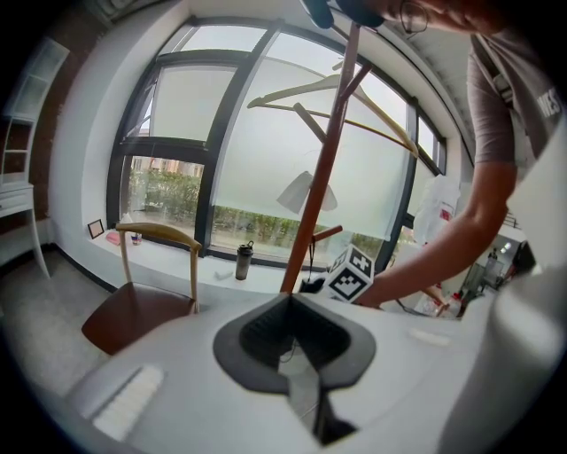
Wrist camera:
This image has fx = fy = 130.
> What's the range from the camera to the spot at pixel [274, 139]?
The spot at pixel [274, 139] sits about 82.7 cm away.
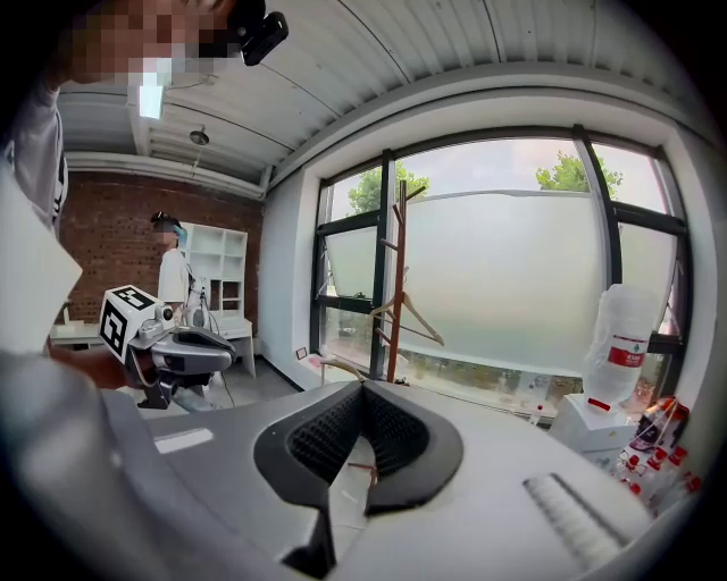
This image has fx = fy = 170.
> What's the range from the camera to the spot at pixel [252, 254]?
The spot at pixel [252, 254] sits about 236.5 cm away.
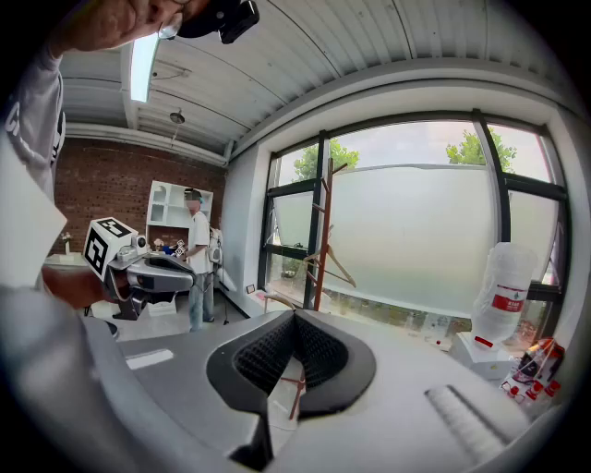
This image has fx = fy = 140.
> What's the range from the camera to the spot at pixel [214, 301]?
The spot at pixel [214, 301] sits about 219.6 cm away.
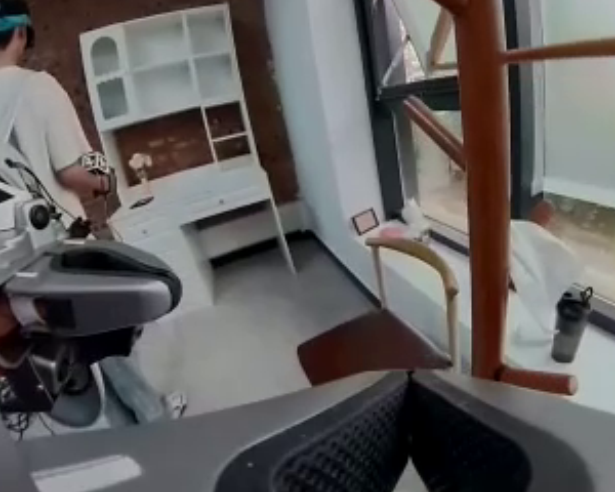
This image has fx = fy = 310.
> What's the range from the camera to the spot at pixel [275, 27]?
The spot at pixel [275, 27] sits about 195.4 cm away.
